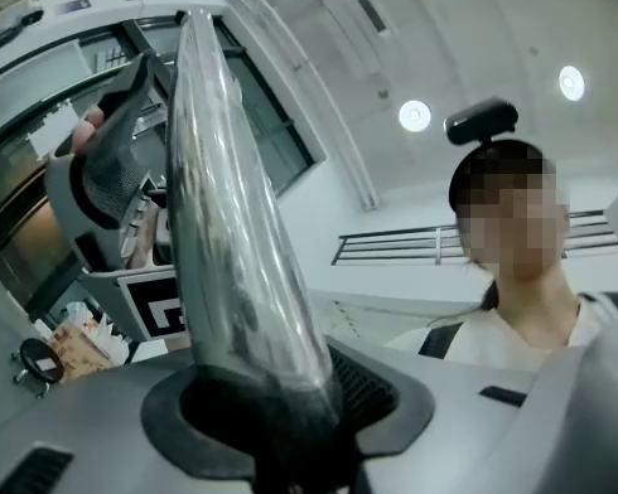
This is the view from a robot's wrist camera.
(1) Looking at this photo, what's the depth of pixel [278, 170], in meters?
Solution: The camera is 3.269 m from pixel [278, 170].
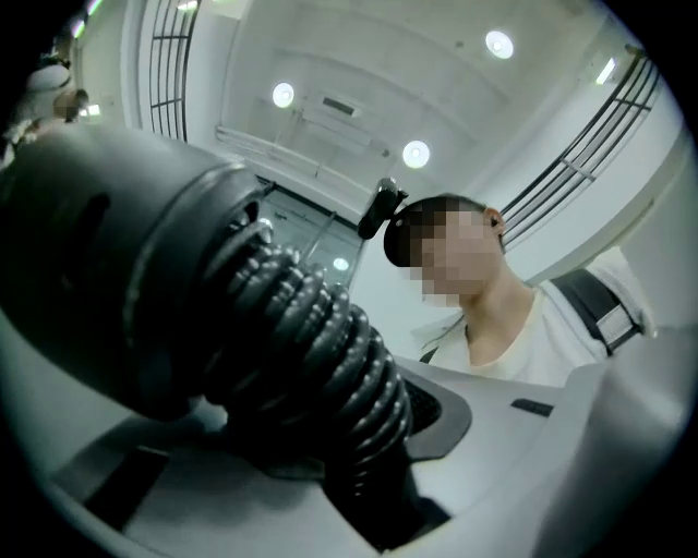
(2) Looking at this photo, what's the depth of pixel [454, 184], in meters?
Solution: The camera is 3.319 m from pixel [454, 184].
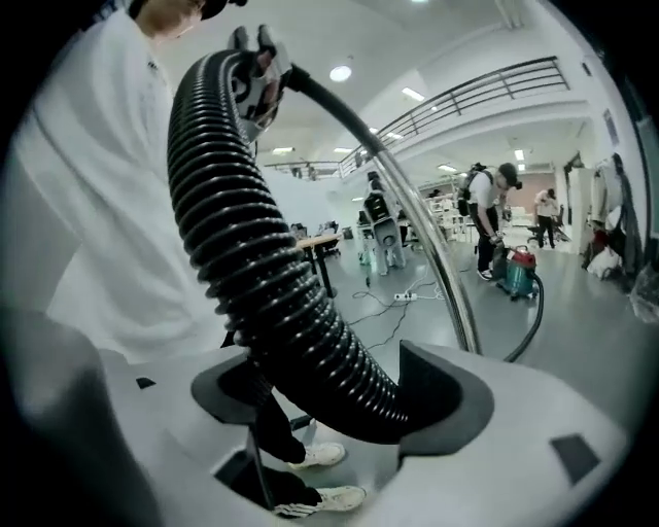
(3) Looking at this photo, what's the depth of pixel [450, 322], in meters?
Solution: The camera is 1.069 m from pixel [450, 322].
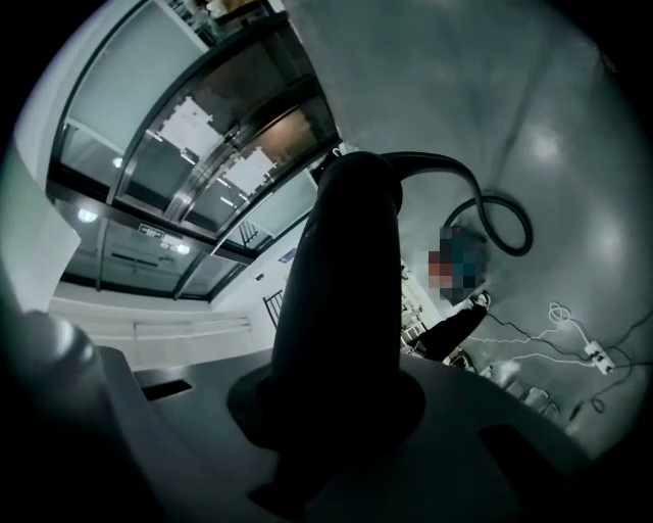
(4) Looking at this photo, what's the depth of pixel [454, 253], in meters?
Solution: The camera is 0.947 m from pixel [454, 253].
